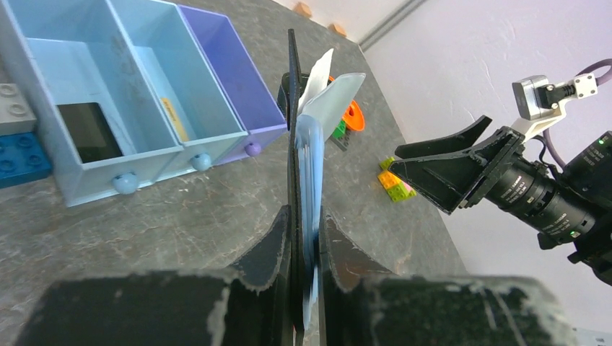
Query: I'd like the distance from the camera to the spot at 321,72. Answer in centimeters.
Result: 17.1 centimeters
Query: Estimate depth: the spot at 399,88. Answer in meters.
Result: 0.880 meters
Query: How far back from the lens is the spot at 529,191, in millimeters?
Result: 315 millimeters
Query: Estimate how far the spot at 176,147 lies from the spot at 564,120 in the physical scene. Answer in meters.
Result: 0.755 meters
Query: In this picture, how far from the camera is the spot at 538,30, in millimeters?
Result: 674 millimeters
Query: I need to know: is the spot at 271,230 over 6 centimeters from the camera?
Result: Yes
